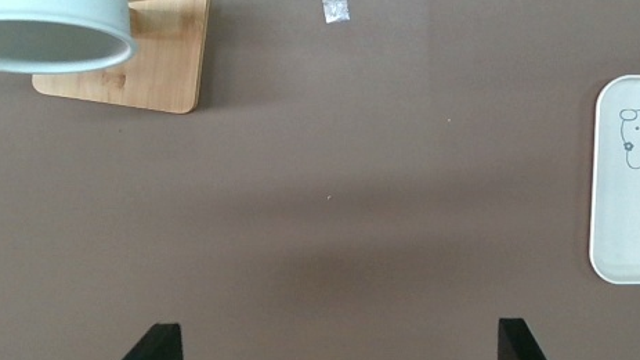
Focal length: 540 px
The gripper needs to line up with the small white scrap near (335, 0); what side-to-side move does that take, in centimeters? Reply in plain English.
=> I need to move sideways to line up with the small white scrap near (335, 0), and the move is 3.3 centimeters to the left.
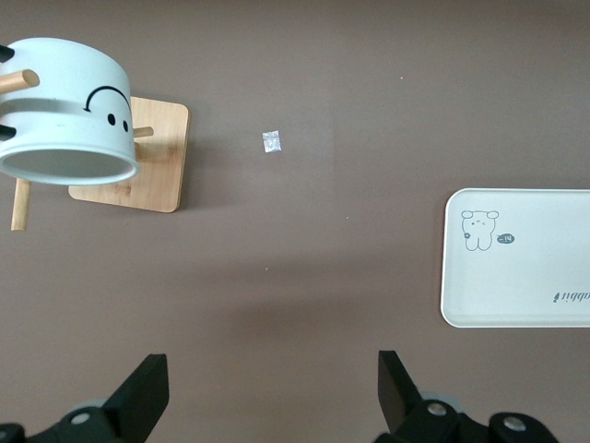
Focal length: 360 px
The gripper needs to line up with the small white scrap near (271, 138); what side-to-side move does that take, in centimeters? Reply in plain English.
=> I need to move sideways to line up with the small white scrap near (271, 138), and the move is 3.0 centimeters to the left.
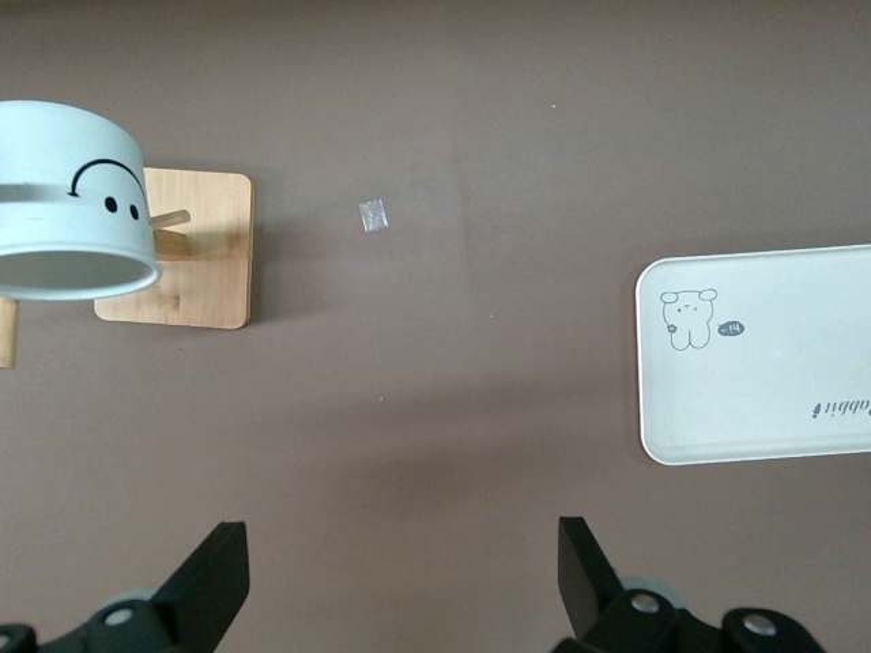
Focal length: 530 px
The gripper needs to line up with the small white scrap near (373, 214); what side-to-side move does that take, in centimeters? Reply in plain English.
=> I need to move sideways to line up with the small white scrap near (373, 214), and the move is 6.0 centimeters to the left.
